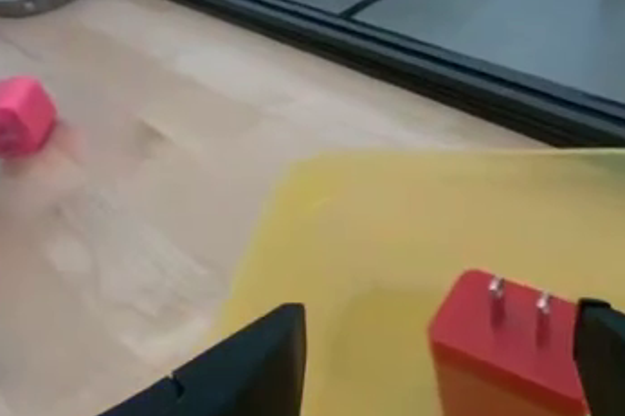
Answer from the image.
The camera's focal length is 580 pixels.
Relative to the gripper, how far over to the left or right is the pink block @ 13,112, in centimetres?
22.9 centimetres left
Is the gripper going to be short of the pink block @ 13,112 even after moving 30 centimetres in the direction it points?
no
